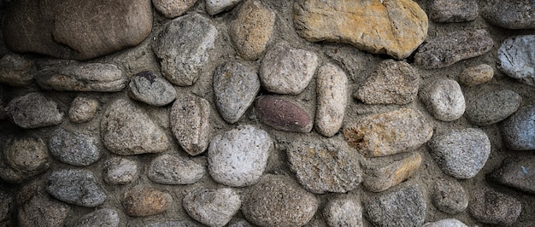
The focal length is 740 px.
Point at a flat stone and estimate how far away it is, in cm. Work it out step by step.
Pixel: (389, 132)
Opposite edges: (345, 138), (432, 126)
Size in pixels = √((432 − 345)² + (138 − 126)²) = 88 px
Physical size ≈ 19.2 cm
Distance = focal length × physical size / size in pixels = 740 × 19.2 / 88 = 161.5 cm
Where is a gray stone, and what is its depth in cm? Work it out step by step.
Pixel: (453, 49)
Opposite edges: (414, 59), (491, 38)
Size in pixels = √((491 − 414)² + (59 − 38)²) = 80 px
Physical size ≈ 17.8 cm
Distance = focal length × physical size / size in pixels = 740 × 17.8 / 80 = 164.7 cm
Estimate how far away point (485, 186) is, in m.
1.736
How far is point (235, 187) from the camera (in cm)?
164.7
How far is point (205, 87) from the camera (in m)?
1.621
